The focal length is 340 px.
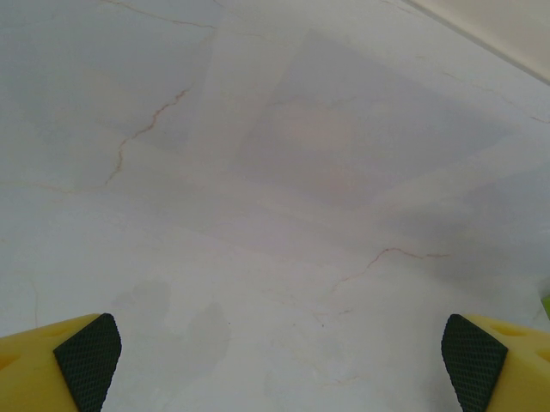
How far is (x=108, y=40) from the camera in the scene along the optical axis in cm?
24.9

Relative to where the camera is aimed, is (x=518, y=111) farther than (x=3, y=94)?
Yes

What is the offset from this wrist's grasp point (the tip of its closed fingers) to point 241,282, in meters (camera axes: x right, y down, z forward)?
(-0.026, 0.019, 0.144)

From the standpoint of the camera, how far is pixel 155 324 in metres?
0.211

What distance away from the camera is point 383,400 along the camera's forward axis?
252mm

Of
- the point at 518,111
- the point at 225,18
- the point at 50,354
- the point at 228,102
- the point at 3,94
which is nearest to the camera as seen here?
the point at 50,354

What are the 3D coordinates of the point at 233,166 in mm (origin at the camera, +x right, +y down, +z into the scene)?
(-32, -29, 258)

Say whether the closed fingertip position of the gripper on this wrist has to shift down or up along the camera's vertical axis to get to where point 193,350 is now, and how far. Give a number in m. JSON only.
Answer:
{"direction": "down", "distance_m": 0.058}

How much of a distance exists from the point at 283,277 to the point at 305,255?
0.084 feet

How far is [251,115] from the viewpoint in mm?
276

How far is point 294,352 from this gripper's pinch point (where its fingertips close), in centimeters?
16.0

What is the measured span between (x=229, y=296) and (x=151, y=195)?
88 mm

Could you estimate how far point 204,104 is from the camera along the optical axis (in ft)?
0.864

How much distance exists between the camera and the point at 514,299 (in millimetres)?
327

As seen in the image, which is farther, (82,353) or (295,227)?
(295,227)

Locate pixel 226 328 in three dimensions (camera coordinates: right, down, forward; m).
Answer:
(-0.033, 0.082, 0.226)

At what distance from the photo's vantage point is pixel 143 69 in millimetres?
253

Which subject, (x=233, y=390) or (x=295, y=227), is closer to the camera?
(x=233, y=390)

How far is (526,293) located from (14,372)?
16.16 inches

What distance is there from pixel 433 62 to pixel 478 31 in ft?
0.400

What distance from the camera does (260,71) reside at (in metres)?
0.291

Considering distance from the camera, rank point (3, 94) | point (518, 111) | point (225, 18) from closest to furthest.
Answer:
1. point (3, 94)
2. point (225, 18)
3. point (518, 111)

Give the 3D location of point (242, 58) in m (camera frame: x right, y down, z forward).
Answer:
(-0.028, -0.125, 0.287)

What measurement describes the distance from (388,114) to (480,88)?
155 mm

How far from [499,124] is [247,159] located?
31.8 cm

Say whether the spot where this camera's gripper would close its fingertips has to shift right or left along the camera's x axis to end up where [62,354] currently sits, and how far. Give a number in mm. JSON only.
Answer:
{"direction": "left", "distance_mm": 48}

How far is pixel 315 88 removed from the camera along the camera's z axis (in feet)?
1.008
